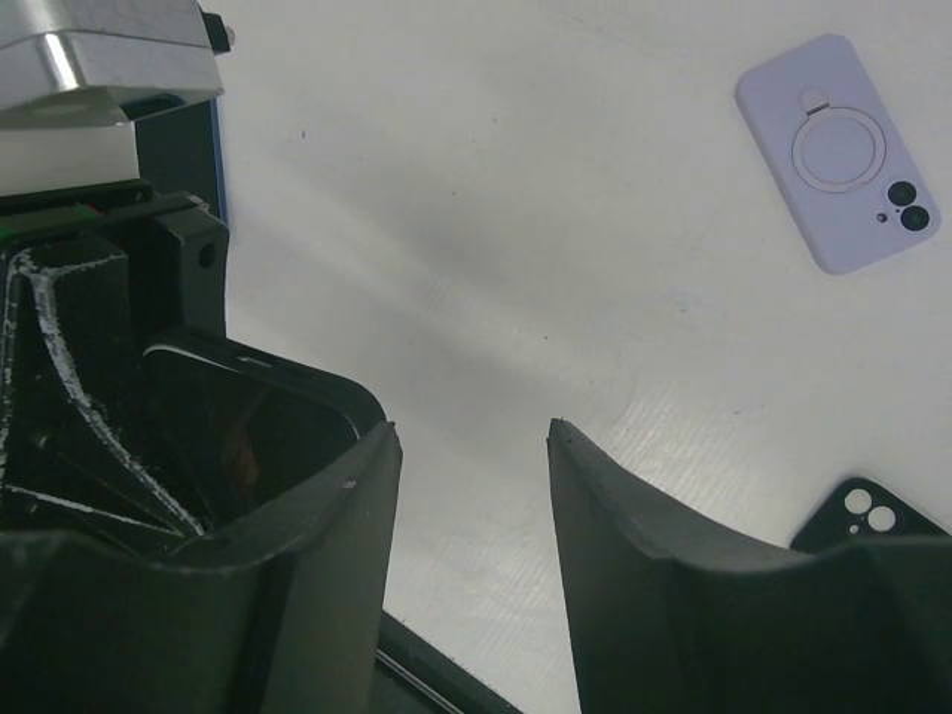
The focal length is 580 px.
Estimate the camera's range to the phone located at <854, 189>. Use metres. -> 0.375 metres
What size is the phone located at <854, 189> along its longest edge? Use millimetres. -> 151 millimetres
